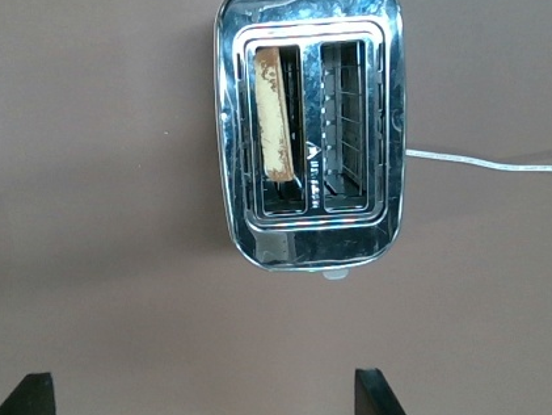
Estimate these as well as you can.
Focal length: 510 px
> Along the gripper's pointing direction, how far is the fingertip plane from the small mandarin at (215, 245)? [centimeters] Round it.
I can't answer that: there isn't a small mandarin in the photo.
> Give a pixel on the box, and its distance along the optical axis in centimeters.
I can't find the box in this picture.
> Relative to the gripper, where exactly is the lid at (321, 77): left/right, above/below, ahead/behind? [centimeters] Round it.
I can't see the lid here.
